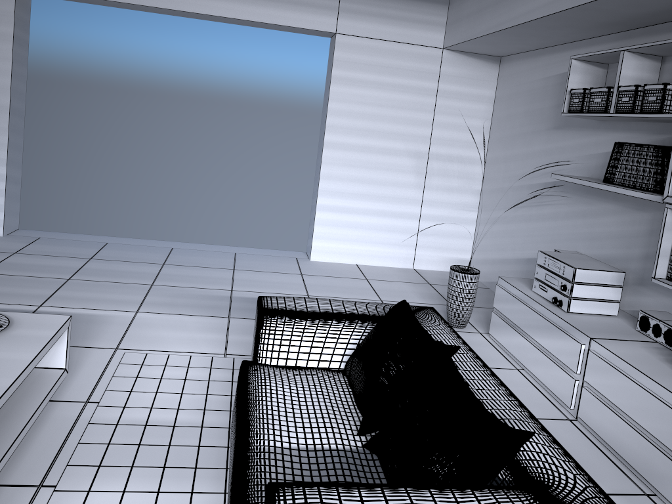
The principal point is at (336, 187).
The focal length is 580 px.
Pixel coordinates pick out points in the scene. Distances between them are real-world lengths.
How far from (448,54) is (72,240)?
4.02 meters

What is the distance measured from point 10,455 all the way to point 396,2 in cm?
475

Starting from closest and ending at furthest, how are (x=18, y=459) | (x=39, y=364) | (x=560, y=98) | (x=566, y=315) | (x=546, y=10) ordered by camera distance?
(x=18, y=459), (x=39, y=364), (x=566, y=315), (x=546, y=10), (x=560, y=98)

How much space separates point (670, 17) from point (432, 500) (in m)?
3.12

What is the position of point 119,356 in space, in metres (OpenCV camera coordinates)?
(-1.18, 0.92, 3.15)

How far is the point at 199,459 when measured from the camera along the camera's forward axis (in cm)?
232

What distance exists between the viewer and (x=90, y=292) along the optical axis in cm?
411

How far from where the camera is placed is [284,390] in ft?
7.66

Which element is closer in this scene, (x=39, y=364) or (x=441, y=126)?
(x=39, y=364)

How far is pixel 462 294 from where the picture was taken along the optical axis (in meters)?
4.16

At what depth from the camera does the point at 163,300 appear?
13.5 feet

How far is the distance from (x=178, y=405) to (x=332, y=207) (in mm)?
3185

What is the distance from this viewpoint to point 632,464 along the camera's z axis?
8.44 ft

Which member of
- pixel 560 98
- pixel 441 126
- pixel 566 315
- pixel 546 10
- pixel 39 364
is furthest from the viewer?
pixel 441 126

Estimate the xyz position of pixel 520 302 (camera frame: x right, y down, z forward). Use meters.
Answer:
(1.19, 0.74, 3.71)

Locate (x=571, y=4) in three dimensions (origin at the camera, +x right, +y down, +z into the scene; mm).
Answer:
(1386, -1081, 3407)

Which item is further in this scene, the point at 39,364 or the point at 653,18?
the point at 653,18

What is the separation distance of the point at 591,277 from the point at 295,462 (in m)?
2.24

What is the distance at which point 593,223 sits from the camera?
13.1 ft

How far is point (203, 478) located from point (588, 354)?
1972mm

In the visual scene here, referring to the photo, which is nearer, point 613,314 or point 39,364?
point 39,364

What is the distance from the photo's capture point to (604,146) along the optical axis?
13.0 feet

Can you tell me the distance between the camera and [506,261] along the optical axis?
17.1 feet
